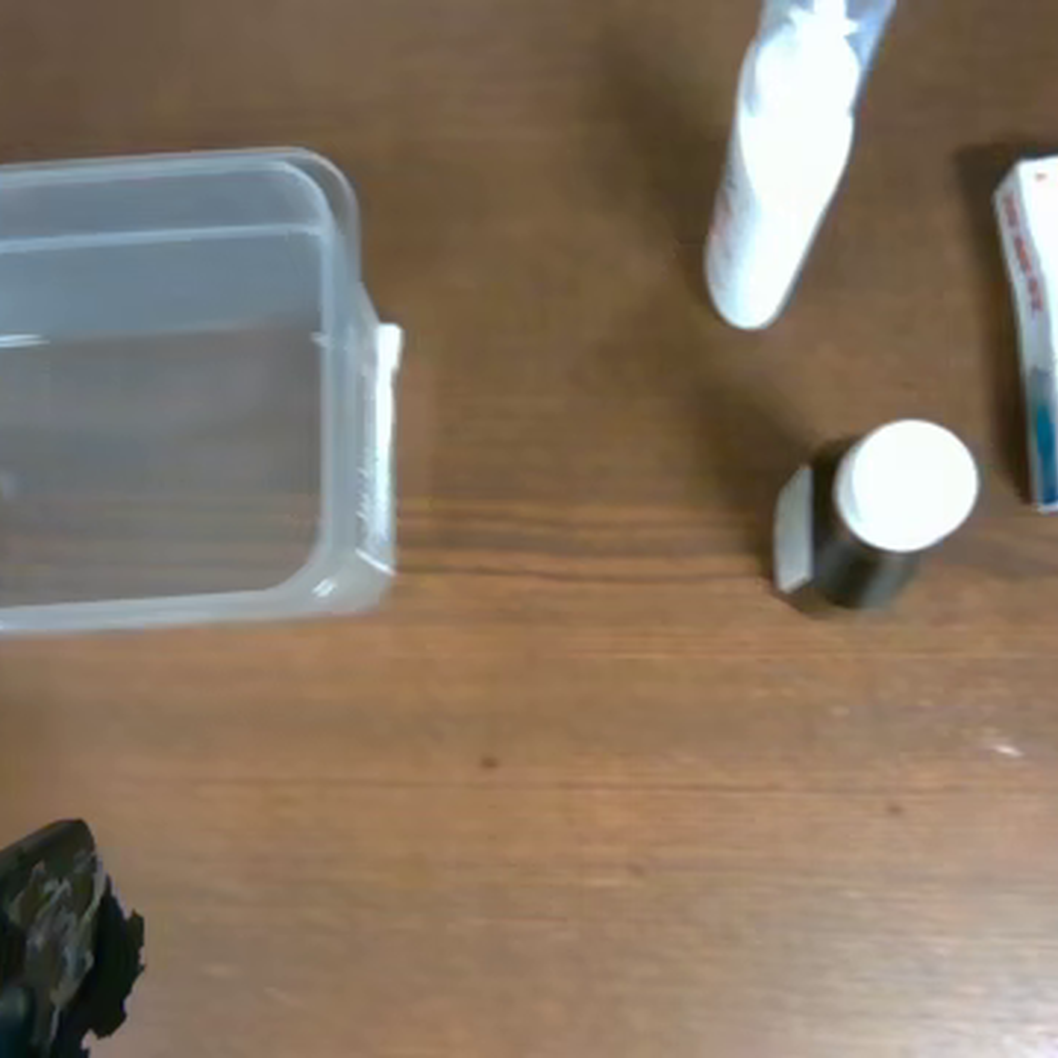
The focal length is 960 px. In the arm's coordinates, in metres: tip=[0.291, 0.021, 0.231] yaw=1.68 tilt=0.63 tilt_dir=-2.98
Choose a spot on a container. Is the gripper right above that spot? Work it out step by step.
Container: at (10, 383)
Spot straight below the gripper: (588, 766)
Offset right in the picture ≈ -0.225 m
Offset up in the picture ≈ 0.143 m
Picture right, in the arm's axes = (cos(yaw), sin(yaw)) = (cos(1.68), sin(1.68)) = (-0.109, 0.994)
Picture up, in the arm's axes = (-sin(yaw), cos(yaw)) = (-0.994, -0.109)
Move = offset right × picture right + offset up × picture up = -0.225 × (-0.109, 0.994) + 0.143 × (-0.994, -0.109) = (-0.118, -0.239) m
Target = tip + move = (0.291, 0.021) + (-0.118, -0.239) = (0.173, -0.218) m
Distance to move = √((-0.118)² + (-0.239)²) = 0.267 m
Lined up (within 0.02 m)? 0.267 ≥ 0.02, so no
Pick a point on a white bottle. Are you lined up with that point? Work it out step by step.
White bottle: at (797, 86)
Spot straight below the gripper: (588, 766)
Offset right in the picture ≈ 0.056 m
Offset up in the picture ≈ 0.176 m
Picture right, in the arm's axes = (cos(yaw), sin(yaw)) = (cos(1.68), sin(1.68)) = (-0.109, 0.994)
Picture up, in the arm's axes = (-sin(yaw), cos(yaw)) = (-0.994, -0.109)
Move = offset right × picture right + offset up × picture up = 0.056 × (-0.109, 0.994) + 0.176 × (-0.994, -0.109) = (-0.181, 0.036) m
Target = tip + move = (0.291, 0.021) + (-0.181, 0.036) = (0.110, 0.057) m
Distance to move = √((-0.181)² + 0.036²) = 0.185 m
Lined up (within 0.02 m)? 0.185 ≥ 0.02, so no
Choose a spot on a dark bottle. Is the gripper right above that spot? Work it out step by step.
Dark bottle: at (877, 498)
Spot straight below the gripper: (588, 766)
Offset right in the picture ≈ 0.072 m
Offset up in the picture ≈ 0.070 m
Picture right, in the arm's axes = (cos(yaw), sin(yaw)) = (cos(1.68), sin(1.68)) = (-0.109, 0.994)
Picture up, in the arm's axes = (-sin(yaw), cos(yaw)) = (-0.994, -0.109)
Move = offset right × picture right + offset up × picture up = 0.072 × (-0.109, 0.994) + 0.070 × (-0.994, -0.109) = (-0.077, 0.064) m
Target = tip + move = (0.291, 0.021) + (-0.077, 0.064) = (0.214, 0.085) m
Distance to move = √((-0.077)² + 0.064²) = 0.100 m
Lined up (within 0.02 m)? 0.100 ≥ 0.02, so no
